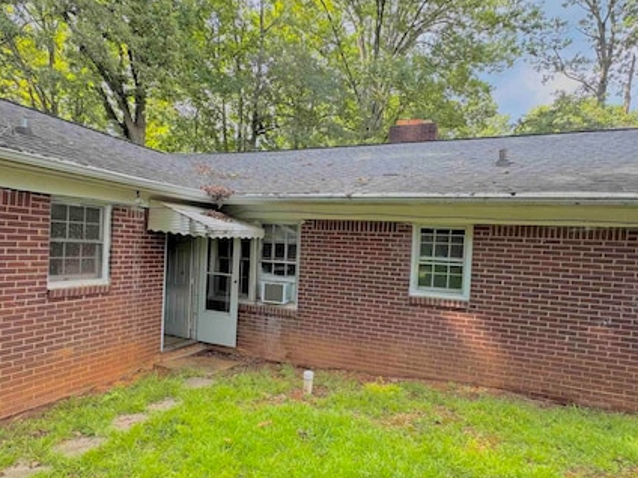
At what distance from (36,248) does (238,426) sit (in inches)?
123

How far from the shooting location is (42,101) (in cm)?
1741

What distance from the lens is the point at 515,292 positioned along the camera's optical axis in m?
5.81

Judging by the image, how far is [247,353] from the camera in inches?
295

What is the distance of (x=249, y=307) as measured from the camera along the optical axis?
7611 millimetres

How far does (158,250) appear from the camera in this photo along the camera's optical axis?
6.84m

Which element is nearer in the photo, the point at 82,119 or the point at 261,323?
the point at 261,323

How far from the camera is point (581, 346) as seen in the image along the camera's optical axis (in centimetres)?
547

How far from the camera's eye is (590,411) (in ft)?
17.1

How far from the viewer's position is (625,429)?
456cm

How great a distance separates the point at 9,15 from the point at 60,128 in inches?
412

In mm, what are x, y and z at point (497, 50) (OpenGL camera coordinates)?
(7993, 8413, -18943)

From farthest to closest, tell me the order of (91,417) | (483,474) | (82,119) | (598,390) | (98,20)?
(82,119)
(98,20)
(598,390)
(91,417)
(483,474)

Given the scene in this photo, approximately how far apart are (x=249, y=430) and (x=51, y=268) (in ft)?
10.7

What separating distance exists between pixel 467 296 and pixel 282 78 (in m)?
16.0

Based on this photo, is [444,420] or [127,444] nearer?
[127,444]

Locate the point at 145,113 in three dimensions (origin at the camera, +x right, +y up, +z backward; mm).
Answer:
(-7695, 5528, -18709)

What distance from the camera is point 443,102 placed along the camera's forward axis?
19.3 meters

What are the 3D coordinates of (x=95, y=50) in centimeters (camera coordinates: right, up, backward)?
(-760, 640, -1447)

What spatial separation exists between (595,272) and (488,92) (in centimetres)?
1689

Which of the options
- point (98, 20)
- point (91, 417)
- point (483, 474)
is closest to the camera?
point (483, 474)

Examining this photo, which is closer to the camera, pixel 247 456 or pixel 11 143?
pixel 247 456

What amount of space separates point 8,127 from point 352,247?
16.2 feet
